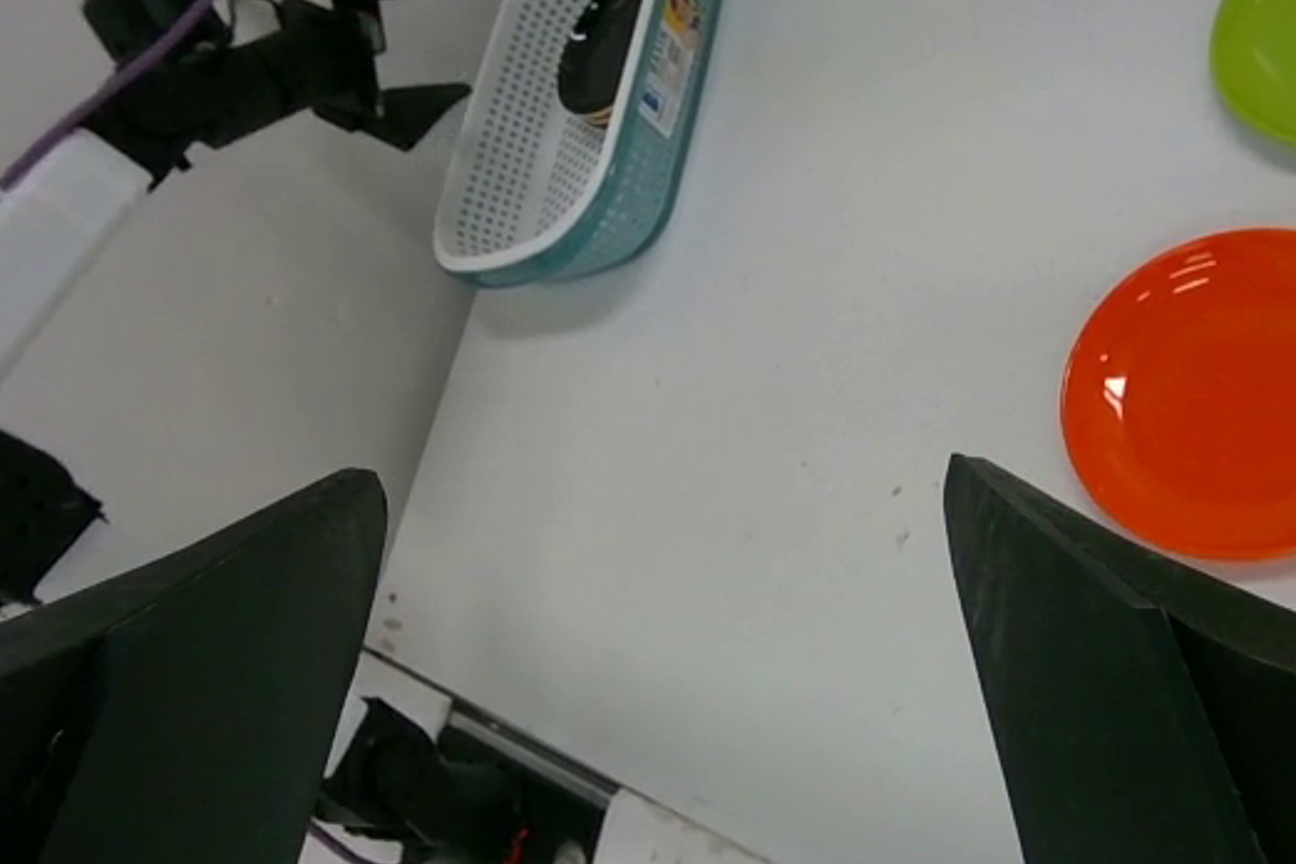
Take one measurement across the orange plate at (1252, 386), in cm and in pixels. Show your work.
Actual size: about 14.4 cm
Edge pixels: (1252, 232), (1252, 557)
Apparent size = 557 - 232 = 325 px
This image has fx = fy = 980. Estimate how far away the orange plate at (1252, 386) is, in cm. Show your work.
Distance from the camera = focal length * actual size / apparent size = 980 * 14.4 / 325 = 43.4 cm
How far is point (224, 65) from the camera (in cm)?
59.6
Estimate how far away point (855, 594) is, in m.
0.532
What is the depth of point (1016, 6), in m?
0.592
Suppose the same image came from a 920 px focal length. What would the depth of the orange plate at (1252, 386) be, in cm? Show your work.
Distance from the camera = focal length * actual size / apparent size = 920 * 14.4 / 325 = 40.8 cm
